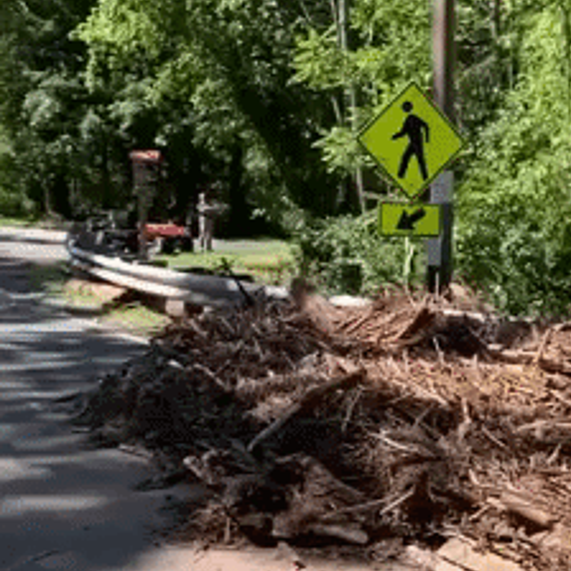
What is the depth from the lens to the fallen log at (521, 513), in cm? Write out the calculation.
Opposite edges: (492, 497), (551, 528)
True size across the view ≈ 30.2 cm
Size in pixels = √((551 - 492)² + (528 - 497)²) = 67 px
Focal length ≈ 1400 px
Distance = focal length × true size / size in pixels = 1400 × 30.2 / 67 = 631.0 cm
